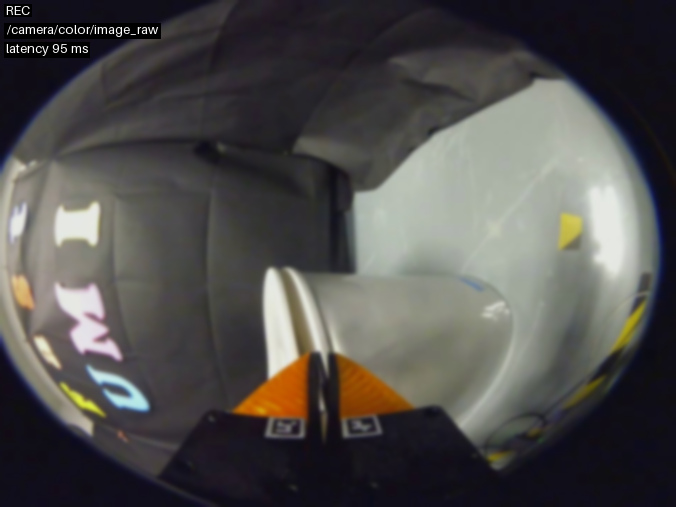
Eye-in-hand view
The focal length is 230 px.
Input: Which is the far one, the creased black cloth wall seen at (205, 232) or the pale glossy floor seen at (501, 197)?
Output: The creased black cloth wall.
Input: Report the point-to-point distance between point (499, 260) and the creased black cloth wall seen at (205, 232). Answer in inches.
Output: ~27.9in.
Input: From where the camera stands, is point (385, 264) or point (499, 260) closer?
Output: Point (499, 260).
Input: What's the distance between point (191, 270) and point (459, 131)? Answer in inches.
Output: ~31.3in.
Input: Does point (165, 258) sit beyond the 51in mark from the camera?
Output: Nope.
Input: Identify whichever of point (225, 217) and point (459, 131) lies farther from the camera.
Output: Point (225, 217).
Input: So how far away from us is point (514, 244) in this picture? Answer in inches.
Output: ~11.1in.
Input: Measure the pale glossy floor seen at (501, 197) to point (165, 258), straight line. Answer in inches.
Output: ~32.2in.
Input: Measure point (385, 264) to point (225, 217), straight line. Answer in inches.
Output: ~19.3in.
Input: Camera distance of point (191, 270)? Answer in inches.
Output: ~22.9in.
